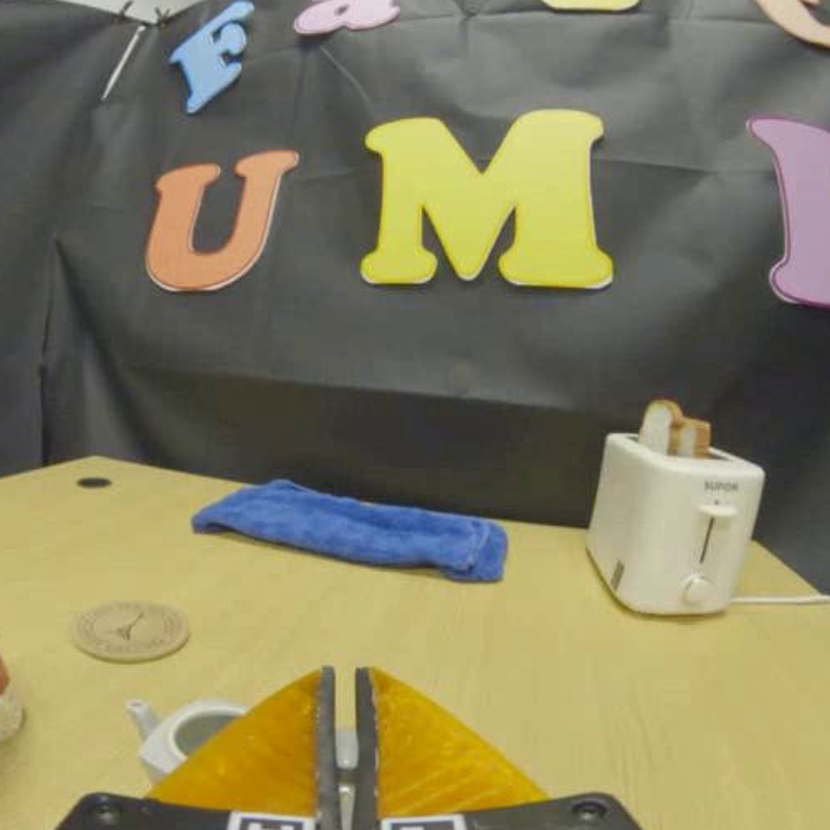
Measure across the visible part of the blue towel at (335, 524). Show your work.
Physical size ≈ 33.3 cm
Edge pixels: (218, 501), (505, 557)
Size in pixels = √((505 − 218)² + (557 − 501)²) = 292 px
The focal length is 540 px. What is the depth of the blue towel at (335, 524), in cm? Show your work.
Distance = focal length × physical size / size in pixels = 540 × 33.3 / 292 = 61.6 cm
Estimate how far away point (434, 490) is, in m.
0.73
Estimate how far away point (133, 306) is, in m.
0.93
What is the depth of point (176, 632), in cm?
36.2
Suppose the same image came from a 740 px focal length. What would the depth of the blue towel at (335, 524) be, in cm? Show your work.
Distance = focal length × physical size / size in pixels = 740 × 33.3 / 292 = 84.4 cm
